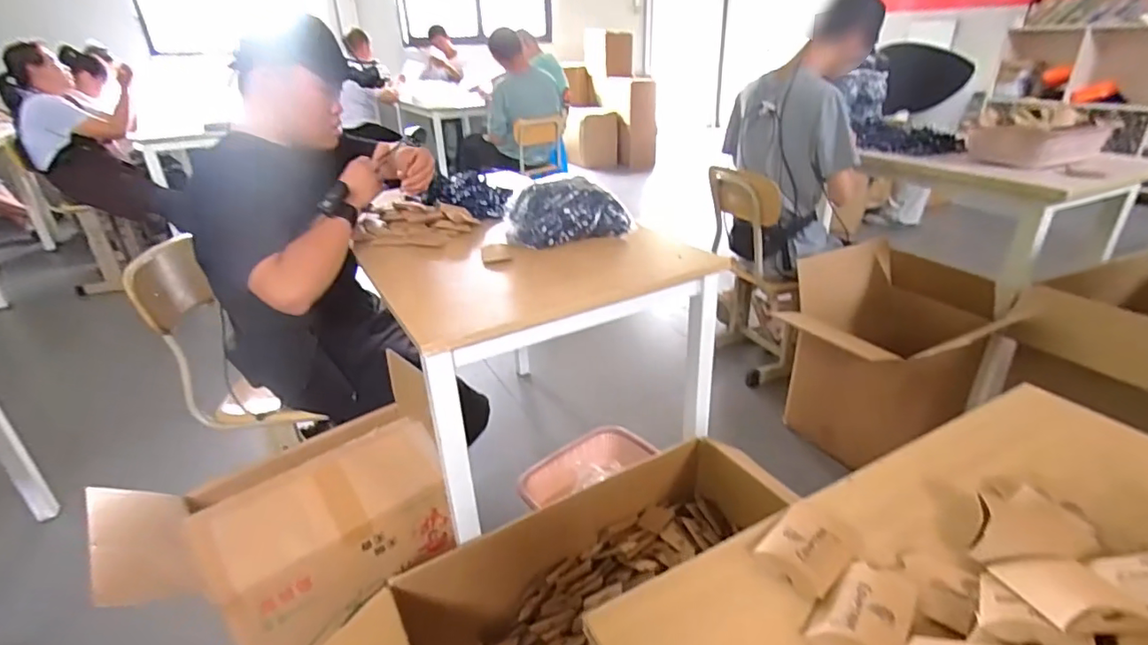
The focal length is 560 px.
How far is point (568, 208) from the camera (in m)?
1.107
